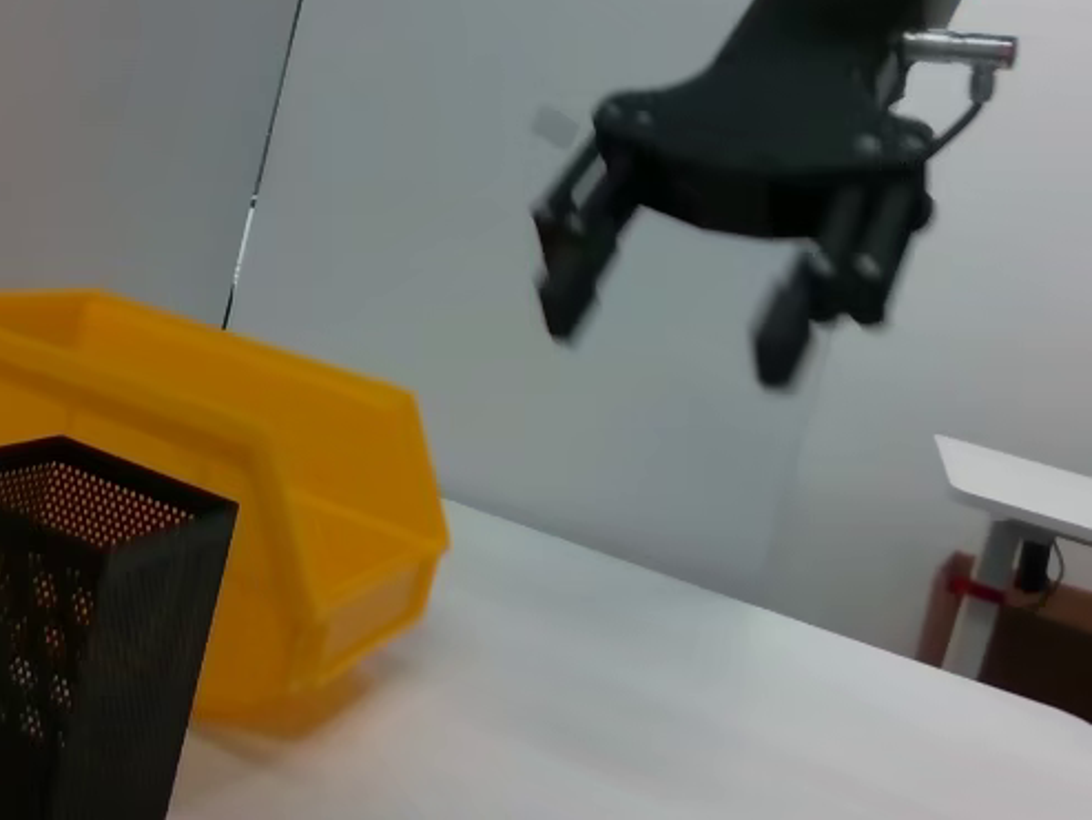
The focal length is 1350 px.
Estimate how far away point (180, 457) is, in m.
0.50
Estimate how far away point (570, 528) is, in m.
0.90
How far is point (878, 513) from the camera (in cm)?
265.1
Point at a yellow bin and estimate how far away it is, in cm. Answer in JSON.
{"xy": [311, 444], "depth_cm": 61.8}
